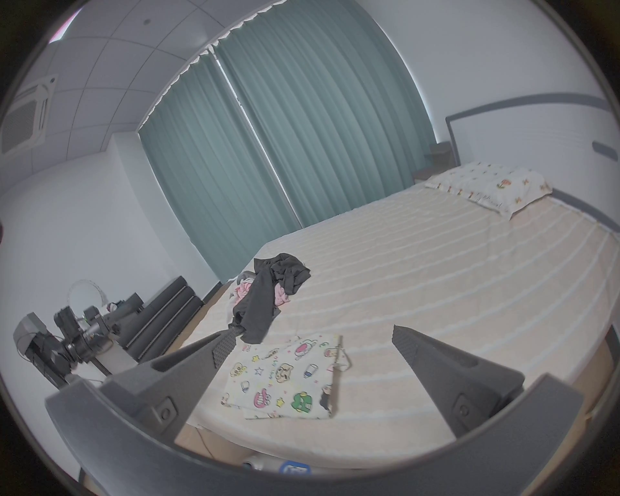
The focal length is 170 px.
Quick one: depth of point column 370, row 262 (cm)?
63.4cm
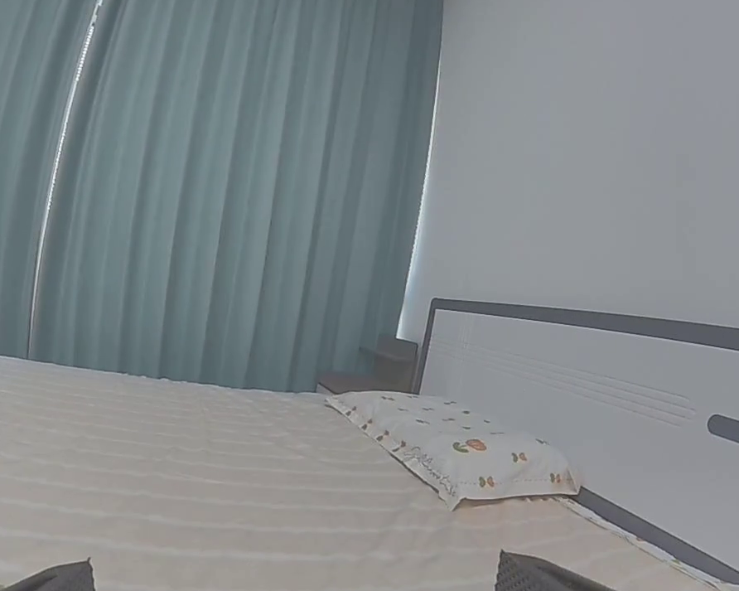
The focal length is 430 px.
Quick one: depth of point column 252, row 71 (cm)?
178.4cm
